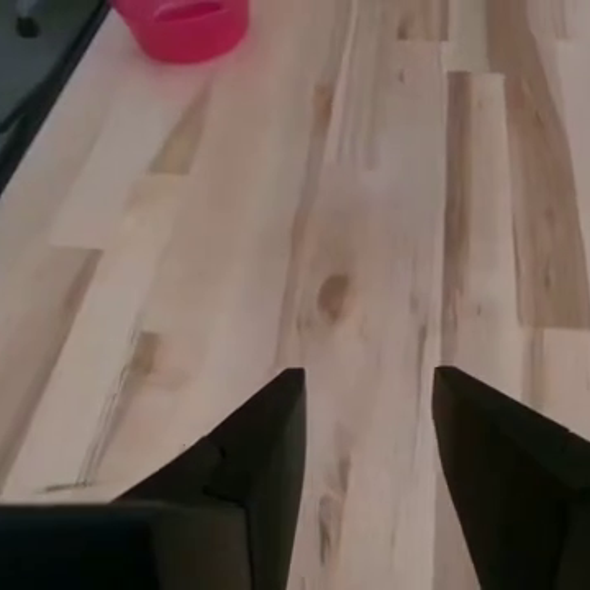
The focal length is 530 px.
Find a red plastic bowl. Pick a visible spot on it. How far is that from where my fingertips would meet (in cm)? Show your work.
Where the fingertips would meet: at (378, 389), depth ≈ 10.9 cm
Red plastic bowl: at (187, 31), depth ≈ 43.1 cm
Forward = object depth − fingertip depth = 43.1 − 10.9 = 32.2 cm
Right of the fingertips ≈ -12.4 cm
Down from the fingertips ≈ -23.6 cm
Straight-line distance = √(forward² + right² + down²) = √(32.2² + (-12.4)² + (-23.6)²) = 41.8 cm
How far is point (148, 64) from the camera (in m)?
0.457
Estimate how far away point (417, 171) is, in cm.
38.0
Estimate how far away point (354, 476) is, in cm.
27.3
